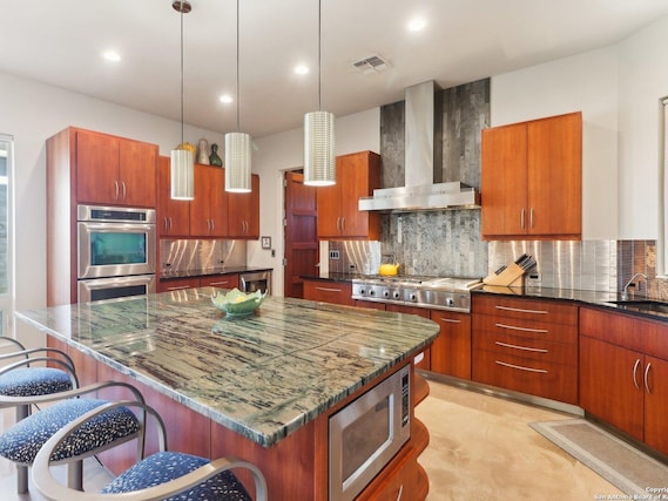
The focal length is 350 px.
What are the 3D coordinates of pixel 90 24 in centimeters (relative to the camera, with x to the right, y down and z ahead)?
(-183, -170, 256)

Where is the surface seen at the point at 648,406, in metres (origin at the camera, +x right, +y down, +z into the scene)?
(1.89, 0.94, 2.20)

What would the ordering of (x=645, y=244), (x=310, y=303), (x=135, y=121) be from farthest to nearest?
1. (x=135, y=121)
2. (x=645, y=244)
3. (x=310, y=303)

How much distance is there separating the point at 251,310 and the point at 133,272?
7.55 ft

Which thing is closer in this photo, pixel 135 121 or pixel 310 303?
pixel 310 303

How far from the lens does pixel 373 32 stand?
2757 millimetres

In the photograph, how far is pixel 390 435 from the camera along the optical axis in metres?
1.40

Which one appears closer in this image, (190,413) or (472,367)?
(190,413)

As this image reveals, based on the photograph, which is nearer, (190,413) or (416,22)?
(190,413)

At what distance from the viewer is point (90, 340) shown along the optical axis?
149 centimetres

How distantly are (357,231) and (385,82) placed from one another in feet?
5.27

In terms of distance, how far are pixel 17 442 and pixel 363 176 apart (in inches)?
142

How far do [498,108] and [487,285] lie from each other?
1.76 metres

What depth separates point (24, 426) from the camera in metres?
1.30

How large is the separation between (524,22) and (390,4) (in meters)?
1.07

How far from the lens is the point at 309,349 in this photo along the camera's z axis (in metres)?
1.42

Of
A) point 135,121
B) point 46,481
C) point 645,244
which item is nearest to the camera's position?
point 46,481

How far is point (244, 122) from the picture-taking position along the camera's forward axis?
4.79 meters

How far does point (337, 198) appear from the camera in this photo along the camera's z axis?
4.28m

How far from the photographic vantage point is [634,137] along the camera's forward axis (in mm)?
2878

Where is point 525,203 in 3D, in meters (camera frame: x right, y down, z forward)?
(1.66, -0.41, 3.13)

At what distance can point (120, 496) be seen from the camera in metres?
0.77

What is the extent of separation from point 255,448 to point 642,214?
325 cm
